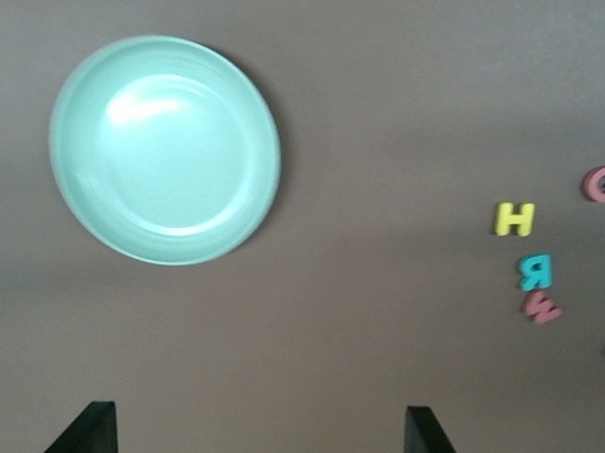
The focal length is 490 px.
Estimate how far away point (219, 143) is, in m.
0.446
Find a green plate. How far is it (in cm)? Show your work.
Position in the image: (166, 147)
Endpoints: (51, 150), (279, 150)
Apparent size = 279 − 51 = 228 px
Real size ≈ 20.0 cm
Depth = focal length × real size ÷ apparent size = 490 × 20.0 ÷ 228 = 43.0 cm
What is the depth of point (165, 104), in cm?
43.7
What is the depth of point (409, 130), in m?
0.442
